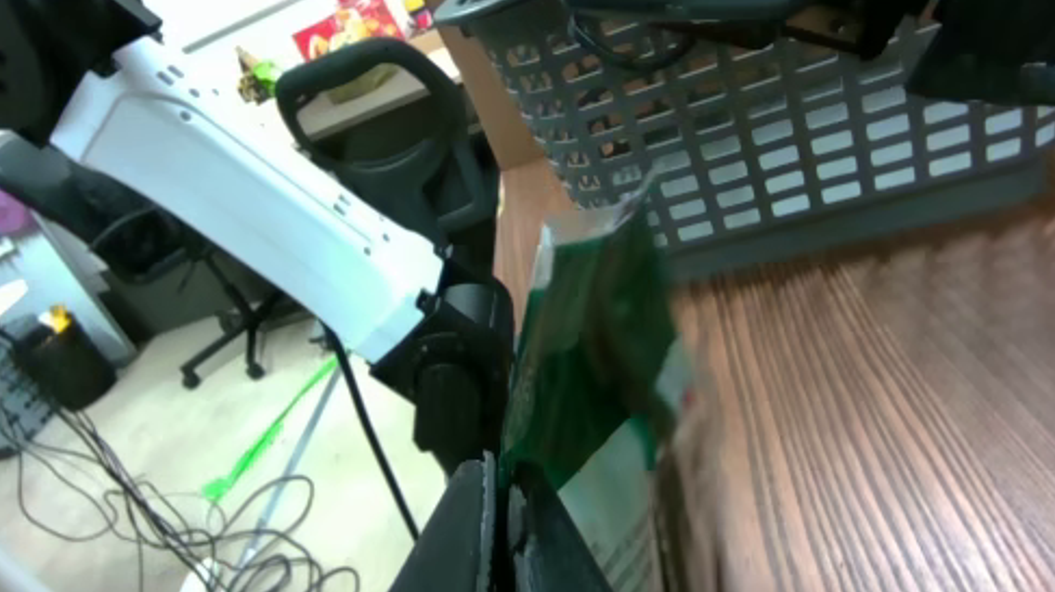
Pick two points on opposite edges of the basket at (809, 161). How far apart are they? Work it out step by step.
True size ≈ 38.5 cm
Edges: (491, 58), (995, 208)
Apparent size = sqrt((995 - 491)^2 + (208 - 58)^2) = 526 px
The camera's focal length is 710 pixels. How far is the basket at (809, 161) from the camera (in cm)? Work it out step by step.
Depth = focal length * true size / apparent size = 710 * 38.5 / 526 = 52.0 cm
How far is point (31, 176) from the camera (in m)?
2.00
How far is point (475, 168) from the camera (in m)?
1.91
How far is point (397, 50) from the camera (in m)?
1.81
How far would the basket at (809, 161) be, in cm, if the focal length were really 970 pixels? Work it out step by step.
Depth = focal length * true size / apparent size = 970 * 38.5 / 526 = 71.0 cm
